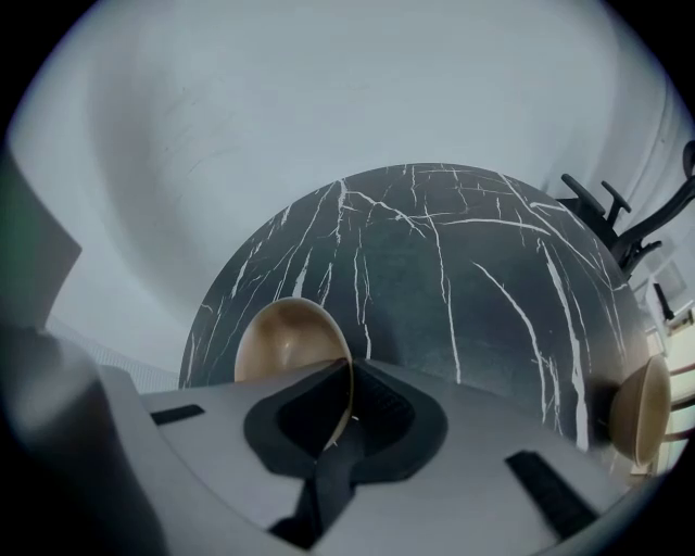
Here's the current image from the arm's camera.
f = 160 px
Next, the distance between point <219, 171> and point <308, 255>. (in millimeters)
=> 323 mm
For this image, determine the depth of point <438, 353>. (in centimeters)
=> 13.5 cm
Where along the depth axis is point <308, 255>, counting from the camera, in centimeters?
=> 25.1 cm
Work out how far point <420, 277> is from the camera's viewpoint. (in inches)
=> 7.1 in
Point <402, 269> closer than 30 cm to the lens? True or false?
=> true
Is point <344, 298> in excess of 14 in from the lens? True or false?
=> false
